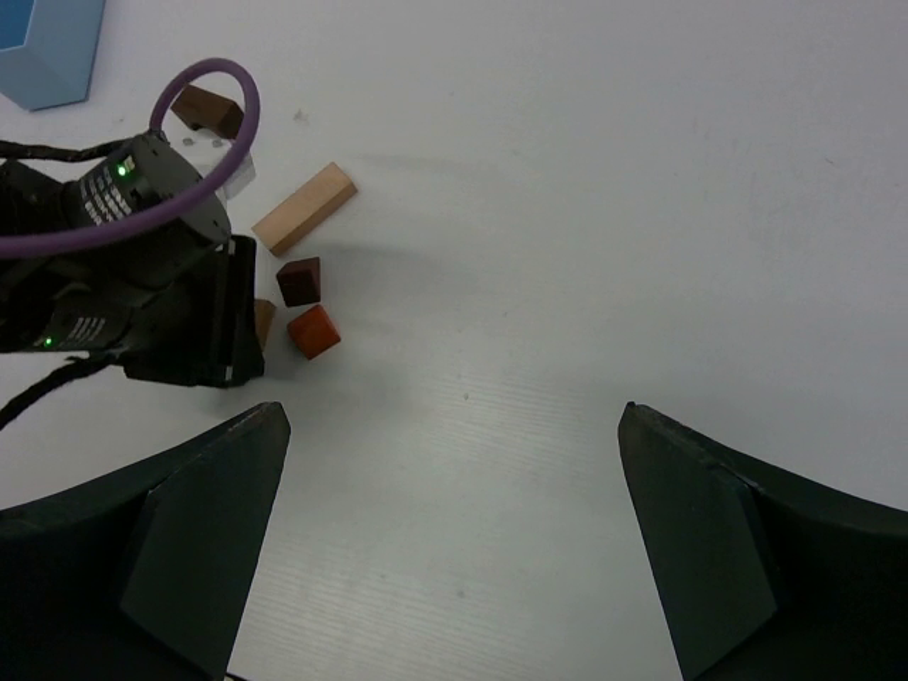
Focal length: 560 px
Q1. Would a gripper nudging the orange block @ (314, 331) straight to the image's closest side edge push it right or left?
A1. left

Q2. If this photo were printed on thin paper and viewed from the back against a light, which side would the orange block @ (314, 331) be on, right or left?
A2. right

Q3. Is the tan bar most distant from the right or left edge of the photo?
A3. right

